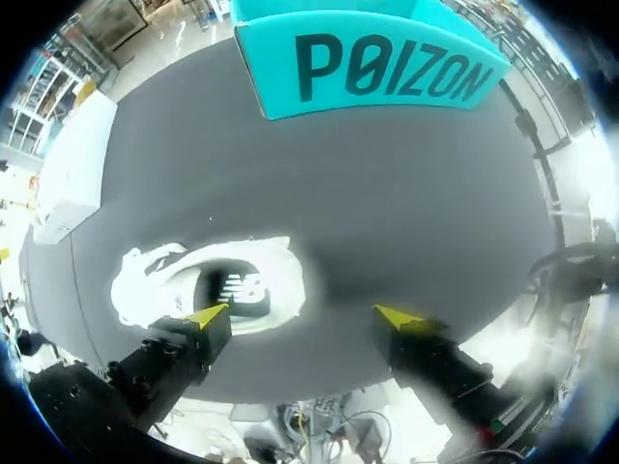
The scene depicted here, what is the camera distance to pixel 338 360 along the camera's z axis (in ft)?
0.75

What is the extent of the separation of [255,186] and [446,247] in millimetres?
267

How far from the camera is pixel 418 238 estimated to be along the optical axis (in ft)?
0.76

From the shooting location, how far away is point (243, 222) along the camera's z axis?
0.24 meters

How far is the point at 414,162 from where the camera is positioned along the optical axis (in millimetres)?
239

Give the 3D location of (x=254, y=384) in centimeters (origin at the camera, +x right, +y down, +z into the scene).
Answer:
(-6.9, 21.4, 22.9)

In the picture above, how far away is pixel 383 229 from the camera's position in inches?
9.25

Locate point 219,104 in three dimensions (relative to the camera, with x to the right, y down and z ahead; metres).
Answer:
(-0.133, -0.206, 0.256)

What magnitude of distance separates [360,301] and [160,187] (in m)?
0.33

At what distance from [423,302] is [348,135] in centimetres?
24.3

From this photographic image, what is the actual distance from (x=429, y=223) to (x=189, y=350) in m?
0.28

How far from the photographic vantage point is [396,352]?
0.241 ft

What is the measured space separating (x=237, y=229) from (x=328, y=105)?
8.09 inches

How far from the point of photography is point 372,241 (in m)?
0.23

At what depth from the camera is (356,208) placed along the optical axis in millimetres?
238

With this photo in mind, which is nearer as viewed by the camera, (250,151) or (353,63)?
(353,63)

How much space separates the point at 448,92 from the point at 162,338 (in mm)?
416

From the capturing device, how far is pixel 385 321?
0.296ft

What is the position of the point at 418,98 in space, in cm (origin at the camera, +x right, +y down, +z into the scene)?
(17.7, -21.0, 22.4)

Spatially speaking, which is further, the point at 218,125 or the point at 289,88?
the point at 218,125

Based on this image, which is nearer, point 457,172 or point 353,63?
point 353,63

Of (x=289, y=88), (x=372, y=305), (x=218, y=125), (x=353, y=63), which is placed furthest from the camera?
(x=218, y=125)

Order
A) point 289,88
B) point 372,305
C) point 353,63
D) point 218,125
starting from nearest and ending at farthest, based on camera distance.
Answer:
point 353,63 < point 289,88 < point 372,305 < point 218,125
